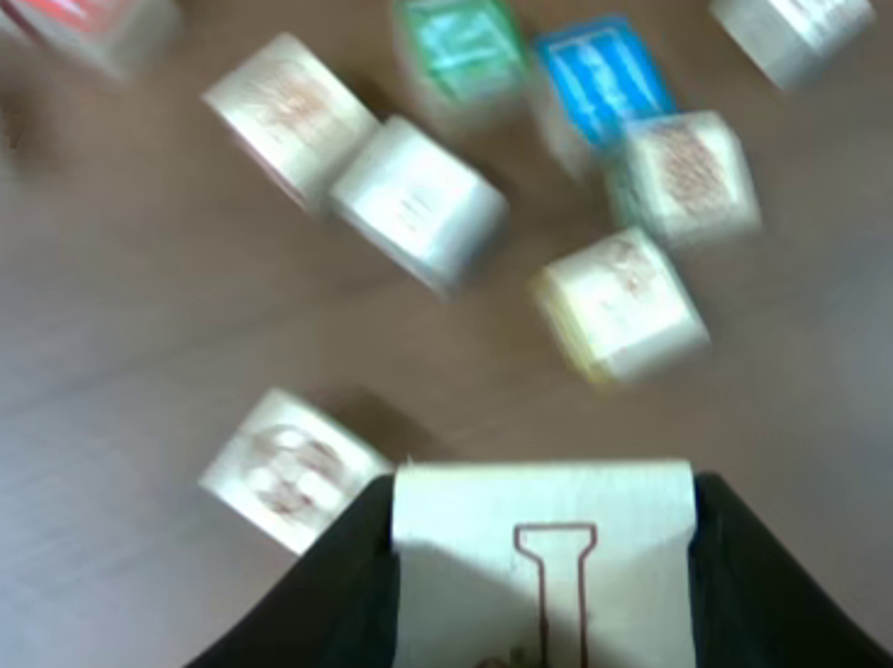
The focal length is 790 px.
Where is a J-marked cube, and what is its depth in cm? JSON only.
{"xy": [416, 201], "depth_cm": 21.7}
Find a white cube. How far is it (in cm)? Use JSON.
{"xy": [291, 471], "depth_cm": 19.5}
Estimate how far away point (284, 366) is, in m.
0.230
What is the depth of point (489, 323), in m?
0.242
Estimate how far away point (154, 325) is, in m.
0.227
